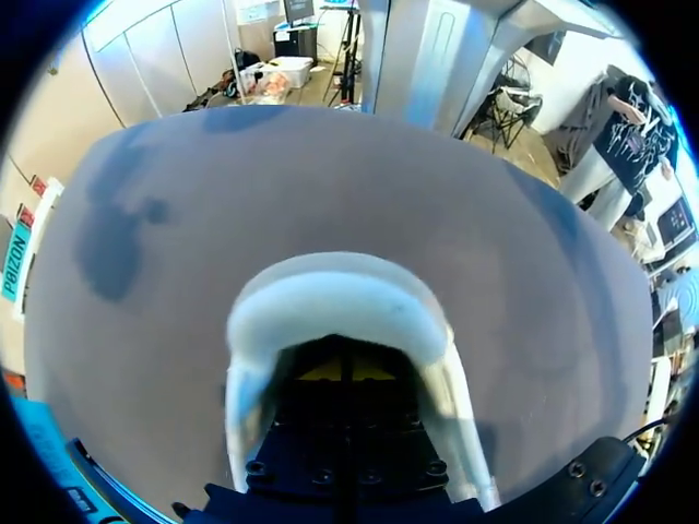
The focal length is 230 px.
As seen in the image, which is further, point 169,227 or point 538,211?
point 538,211

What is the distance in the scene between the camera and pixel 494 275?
169 mm

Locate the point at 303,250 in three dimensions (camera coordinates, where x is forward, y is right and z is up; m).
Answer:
(0.168, -0.033, 0.013)

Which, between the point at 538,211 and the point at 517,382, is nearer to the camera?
the point at 517,382

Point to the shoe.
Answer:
(340, 298)

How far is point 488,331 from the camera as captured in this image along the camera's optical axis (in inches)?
5.97

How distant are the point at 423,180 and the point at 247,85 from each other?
7.290 feet

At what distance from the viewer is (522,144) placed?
1.542 metres

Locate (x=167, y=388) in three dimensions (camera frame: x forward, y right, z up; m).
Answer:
(0.122, -0.143, -0.096)

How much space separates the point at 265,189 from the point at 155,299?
14.1 cm

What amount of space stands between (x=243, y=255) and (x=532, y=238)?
10.96 inches

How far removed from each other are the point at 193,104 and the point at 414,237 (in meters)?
2.497

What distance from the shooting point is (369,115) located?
9.35 inches

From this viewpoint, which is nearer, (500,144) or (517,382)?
(517,382)

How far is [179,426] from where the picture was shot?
112mm

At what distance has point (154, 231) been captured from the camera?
169 millimetres

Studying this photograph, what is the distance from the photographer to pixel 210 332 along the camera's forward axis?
0.467 feet

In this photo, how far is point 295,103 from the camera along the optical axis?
1.484 metres
